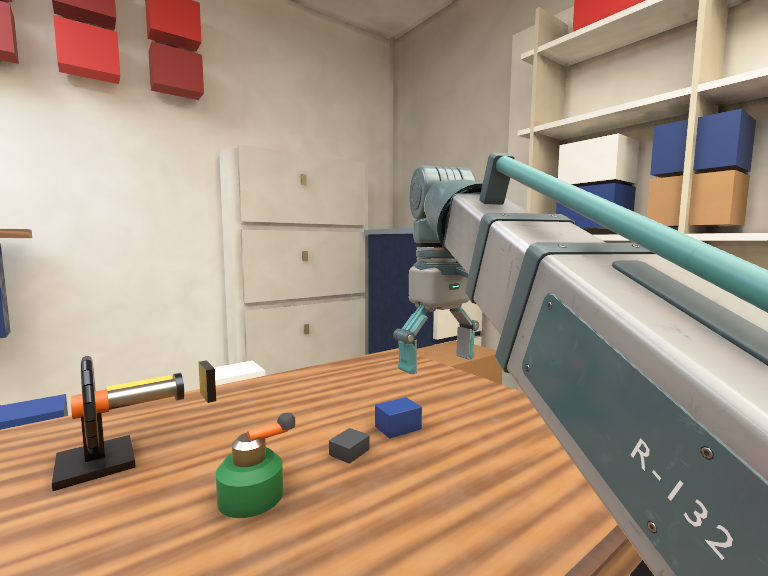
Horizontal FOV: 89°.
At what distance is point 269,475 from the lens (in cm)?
56.9

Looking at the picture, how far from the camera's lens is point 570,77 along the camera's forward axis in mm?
2479

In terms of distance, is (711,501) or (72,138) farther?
(72,138)

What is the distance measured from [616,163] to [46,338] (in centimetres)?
353.3

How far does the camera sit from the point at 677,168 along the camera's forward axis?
1834 mm

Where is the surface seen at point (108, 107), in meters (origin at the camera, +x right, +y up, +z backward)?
(-1.809, 1.185, -2.567)

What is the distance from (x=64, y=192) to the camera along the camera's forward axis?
2476 millimetres

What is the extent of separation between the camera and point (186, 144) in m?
2.859

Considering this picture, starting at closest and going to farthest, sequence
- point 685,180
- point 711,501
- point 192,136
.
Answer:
point 711,501
point 685,180
point 192,136

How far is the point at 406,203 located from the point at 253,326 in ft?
6.176

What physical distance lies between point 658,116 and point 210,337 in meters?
3.268

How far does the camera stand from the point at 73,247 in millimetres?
2529

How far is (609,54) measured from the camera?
2289mm

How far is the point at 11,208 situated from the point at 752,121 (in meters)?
3.940

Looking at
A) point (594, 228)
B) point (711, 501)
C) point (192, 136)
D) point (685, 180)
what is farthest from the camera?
point (192, 136)

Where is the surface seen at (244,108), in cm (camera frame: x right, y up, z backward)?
(-109.7, 141.2, -307.5)

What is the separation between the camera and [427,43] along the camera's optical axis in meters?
3.486

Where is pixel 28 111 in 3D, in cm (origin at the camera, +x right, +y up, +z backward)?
(-212.9, 105.7, -234.1)

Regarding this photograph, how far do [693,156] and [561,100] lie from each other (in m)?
0.986

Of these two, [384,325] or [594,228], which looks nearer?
[594,228]

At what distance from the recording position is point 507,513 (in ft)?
1.854

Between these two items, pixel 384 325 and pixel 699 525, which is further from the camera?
pixel 384 325

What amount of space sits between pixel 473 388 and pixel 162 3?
3043 mm
